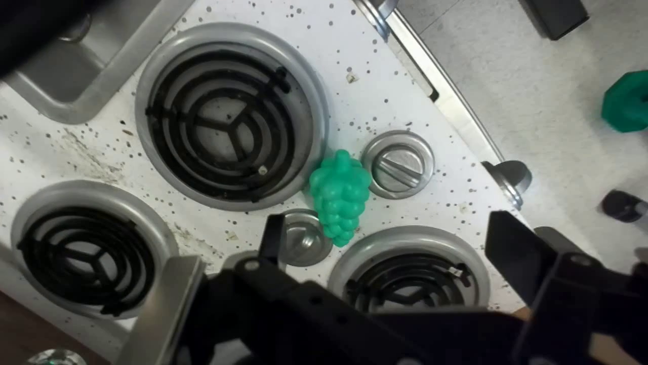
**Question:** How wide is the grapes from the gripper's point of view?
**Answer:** 4 cm

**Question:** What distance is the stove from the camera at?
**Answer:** 26 cm

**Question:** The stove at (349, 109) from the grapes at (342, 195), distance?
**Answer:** 6 cm

